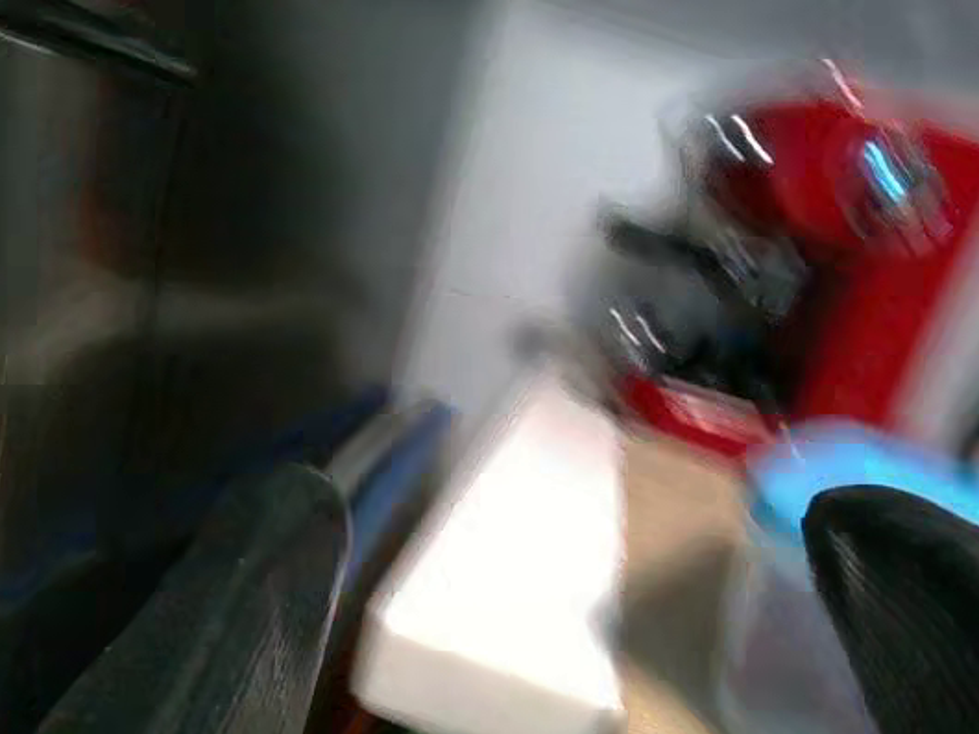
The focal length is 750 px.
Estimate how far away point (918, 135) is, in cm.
48.0
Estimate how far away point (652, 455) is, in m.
0.54
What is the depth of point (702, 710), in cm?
25.0
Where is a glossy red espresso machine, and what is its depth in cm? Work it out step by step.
Position in the image: (909, 226)
Edges: (777, 432), (878, 93)
Span in the image = √((878 − 777)² + (432 − 93)²) = 354 px
True span ≈ 23.6 cm
Depth = focal length × true span ÷ span in the image = 750 × 23.6 ÷ 354 = 50.0 cm
